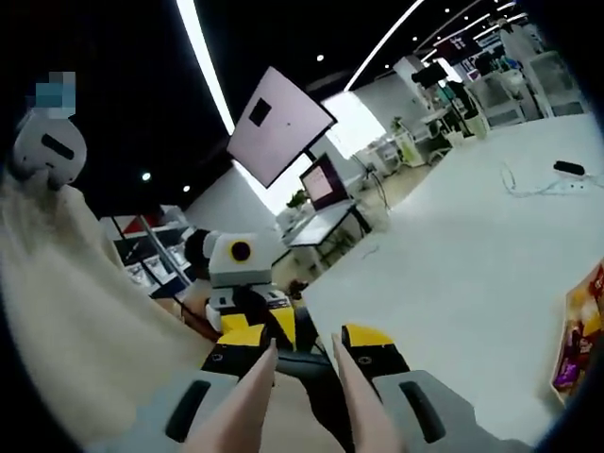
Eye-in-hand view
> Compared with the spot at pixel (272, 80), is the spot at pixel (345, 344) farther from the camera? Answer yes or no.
no
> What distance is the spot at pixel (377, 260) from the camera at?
about 533mm
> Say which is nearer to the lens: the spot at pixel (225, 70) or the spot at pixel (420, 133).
the spot at pixel (225, 70)
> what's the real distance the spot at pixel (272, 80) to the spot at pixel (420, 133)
about 3448mm
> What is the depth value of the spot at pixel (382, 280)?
about 441mm
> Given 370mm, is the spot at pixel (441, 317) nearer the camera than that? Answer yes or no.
yes
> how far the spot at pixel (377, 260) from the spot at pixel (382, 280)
about 101mm
